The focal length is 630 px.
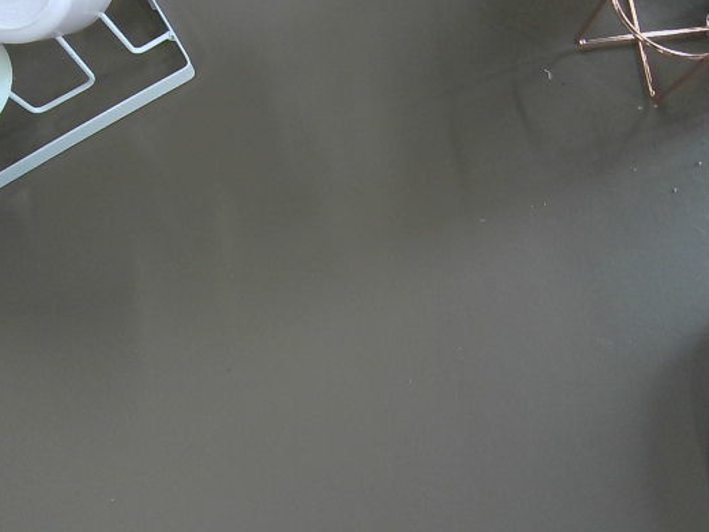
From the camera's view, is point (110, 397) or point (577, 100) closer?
point (110, 397)

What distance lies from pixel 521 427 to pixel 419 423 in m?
0.059

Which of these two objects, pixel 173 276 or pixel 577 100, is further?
pixel 577 100

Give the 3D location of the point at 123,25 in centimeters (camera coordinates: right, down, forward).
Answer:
(-14.9, -15.5, 40.2)

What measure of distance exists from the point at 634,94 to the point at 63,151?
0.362 m

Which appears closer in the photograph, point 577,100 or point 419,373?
point 419,373

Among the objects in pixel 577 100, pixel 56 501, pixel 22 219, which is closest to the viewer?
pixel 56 501

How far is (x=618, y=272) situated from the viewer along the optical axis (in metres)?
0.391

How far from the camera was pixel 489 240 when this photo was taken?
1.284ft

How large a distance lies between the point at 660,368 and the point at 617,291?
5.1 centimetres

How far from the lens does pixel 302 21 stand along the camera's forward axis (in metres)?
0.410

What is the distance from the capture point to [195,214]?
0.387 metres

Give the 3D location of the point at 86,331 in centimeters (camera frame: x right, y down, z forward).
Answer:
(-16.1, 3.9, 37.3)

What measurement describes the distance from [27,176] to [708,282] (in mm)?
422

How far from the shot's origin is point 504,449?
14.62 inches

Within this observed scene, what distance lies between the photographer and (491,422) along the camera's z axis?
0.374m

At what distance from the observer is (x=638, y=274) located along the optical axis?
39.2 cm

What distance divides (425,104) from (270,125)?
9.9 cm

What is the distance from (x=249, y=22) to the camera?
1.339ft

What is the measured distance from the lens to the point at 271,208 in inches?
15.32

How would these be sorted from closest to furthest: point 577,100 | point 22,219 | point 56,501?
point 56,501
point 22,219
point 577,100

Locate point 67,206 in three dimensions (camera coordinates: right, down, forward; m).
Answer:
(-0.178, -0.037, 0.384)

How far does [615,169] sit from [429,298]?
14.2 cm
